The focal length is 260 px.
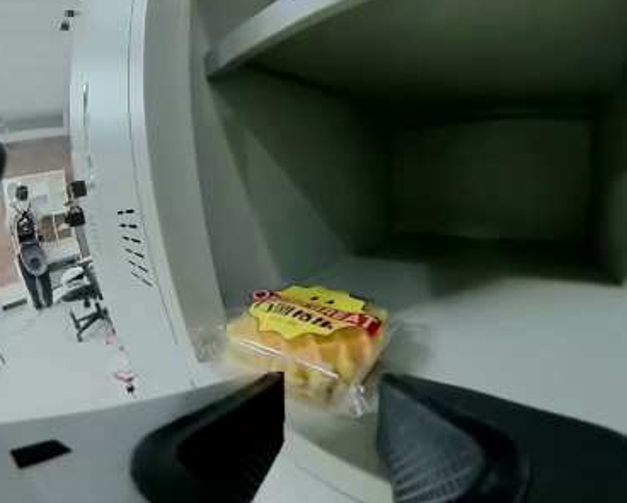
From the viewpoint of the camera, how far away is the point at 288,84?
21.7 centimetres

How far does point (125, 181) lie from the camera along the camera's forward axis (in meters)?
0.16

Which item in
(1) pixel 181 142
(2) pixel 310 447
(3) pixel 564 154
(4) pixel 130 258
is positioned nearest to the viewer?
(2) pixel 310 447

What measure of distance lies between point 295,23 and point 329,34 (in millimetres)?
45

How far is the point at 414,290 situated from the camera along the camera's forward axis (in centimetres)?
23.3

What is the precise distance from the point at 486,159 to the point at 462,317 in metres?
0.29

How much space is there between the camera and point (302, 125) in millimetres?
240

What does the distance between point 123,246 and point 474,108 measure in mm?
461

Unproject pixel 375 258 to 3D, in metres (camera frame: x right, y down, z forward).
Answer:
(0.082, 0.009, 0.332)

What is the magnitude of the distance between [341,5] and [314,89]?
0.526 ft

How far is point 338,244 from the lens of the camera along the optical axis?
12.37 inches

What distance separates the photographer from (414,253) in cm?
33.3

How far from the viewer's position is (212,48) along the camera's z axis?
146 mm

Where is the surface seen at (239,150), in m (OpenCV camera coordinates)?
(-0.059, -0.078, 0.191)

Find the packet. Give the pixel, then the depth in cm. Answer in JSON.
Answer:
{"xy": [307, 331], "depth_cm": 13.3}

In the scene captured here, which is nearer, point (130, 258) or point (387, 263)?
point (130, 258)

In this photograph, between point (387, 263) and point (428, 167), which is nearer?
point (387, 263)

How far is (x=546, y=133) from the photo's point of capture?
264mm
